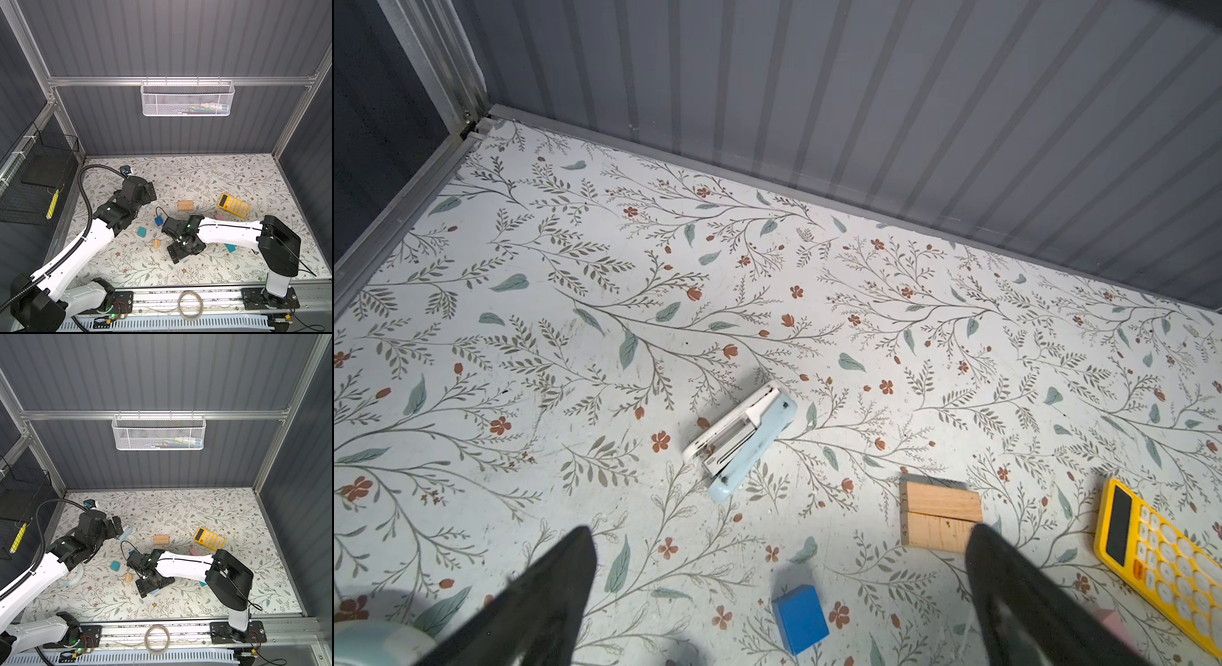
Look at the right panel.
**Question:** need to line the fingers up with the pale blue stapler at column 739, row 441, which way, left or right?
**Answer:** left

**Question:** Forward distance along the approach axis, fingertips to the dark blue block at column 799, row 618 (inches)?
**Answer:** ~3.6in

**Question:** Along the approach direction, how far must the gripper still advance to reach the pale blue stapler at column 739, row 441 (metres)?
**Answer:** ~0.188m

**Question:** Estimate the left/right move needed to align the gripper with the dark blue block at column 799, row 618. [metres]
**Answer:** right: 0.016m

